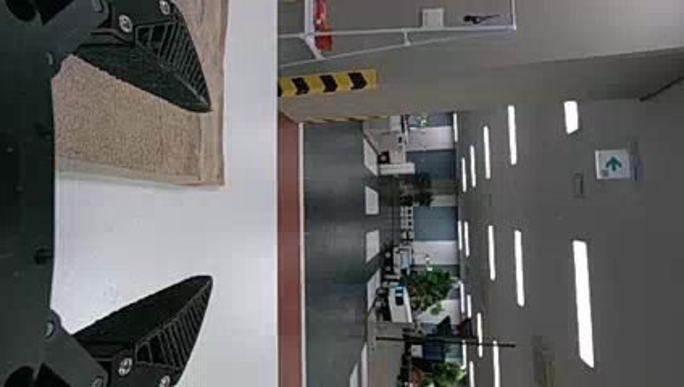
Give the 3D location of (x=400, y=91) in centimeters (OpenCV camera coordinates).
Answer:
(36.0, -67.8, 235.0)

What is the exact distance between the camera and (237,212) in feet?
1.613

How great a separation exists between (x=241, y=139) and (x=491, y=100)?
8.174ft

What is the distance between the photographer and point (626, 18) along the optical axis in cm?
189.3

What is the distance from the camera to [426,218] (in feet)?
36.611

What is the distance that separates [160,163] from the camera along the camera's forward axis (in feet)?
1.125

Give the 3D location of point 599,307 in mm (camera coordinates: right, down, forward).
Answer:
(2408, 1101, 3313)

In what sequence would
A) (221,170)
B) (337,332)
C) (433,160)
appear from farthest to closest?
(433,160), (337,332), (221,170)

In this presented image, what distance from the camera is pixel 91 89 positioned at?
0.274 meters

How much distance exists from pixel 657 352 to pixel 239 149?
11.058 feet

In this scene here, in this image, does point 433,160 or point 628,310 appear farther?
point 433,160

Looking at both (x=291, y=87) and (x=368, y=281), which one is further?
(x=368, y=281)

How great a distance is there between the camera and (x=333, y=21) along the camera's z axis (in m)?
2.268

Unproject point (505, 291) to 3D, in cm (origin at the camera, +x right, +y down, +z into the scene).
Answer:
(327.8, 205.0, 720.9)

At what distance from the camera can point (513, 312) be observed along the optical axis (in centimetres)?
654.2

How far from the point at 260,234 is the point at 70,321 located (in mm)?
305

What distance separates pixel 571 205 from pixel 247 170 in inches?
168.65

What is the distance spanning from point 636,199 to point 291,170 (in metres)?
2.749

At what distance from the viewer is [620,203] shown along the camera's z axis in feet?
9.562

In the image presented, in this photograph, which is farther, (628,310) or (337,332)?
(337,332)

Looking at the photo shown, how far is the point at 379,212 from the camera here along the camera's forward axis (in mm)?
8816

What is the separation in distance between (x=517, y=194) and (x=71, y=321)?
22.018ft

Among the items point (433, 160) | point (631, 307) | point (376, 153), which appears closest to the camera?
point (631, 307)
